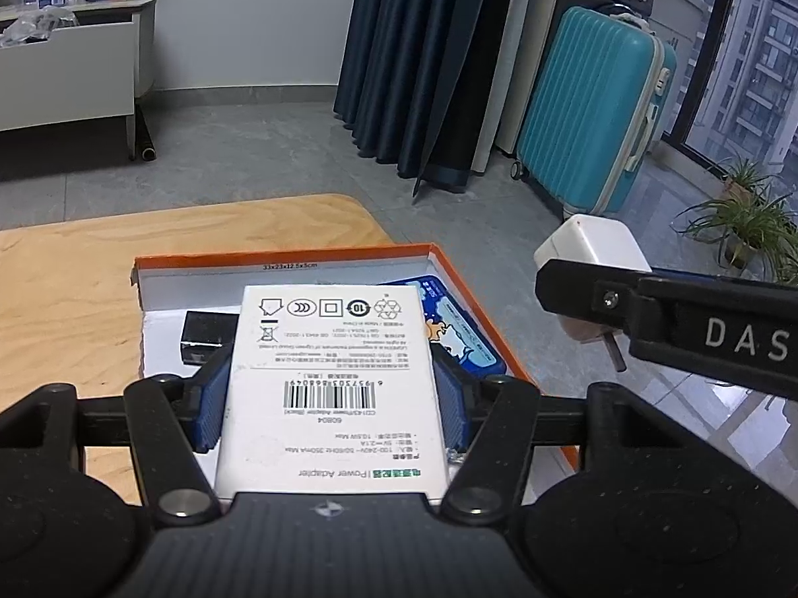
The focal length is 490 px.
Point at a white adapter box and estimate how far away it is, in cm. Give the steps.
Location: (332, 395)
Edges: (228, 392), (436, 392)
Span in the image = 436 - 228 = 208 px
Real span ~ 5.5 cm
Depth = focal length * real span / span in the image = 490 * 5.5 / 208 = 13.0 cm
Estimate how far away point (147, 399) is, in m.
0.092
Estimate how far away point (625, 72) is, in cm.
100.3
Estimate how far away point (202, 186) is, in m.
1.173
